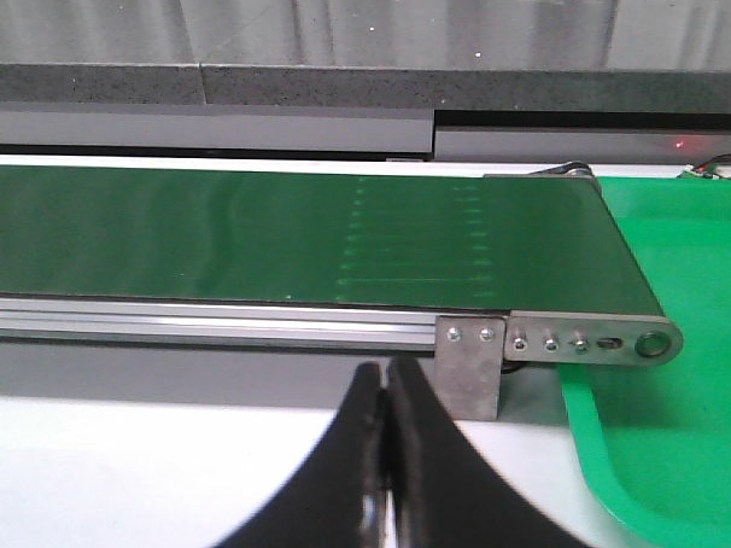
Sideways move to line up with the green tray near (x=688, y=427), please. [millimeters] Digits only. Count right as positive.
+154
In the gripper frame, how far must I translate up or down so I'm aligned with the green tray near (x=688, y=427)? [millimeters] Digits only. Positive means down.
+127
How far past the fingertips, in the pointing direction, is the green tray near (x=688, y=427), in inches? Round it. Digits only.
6
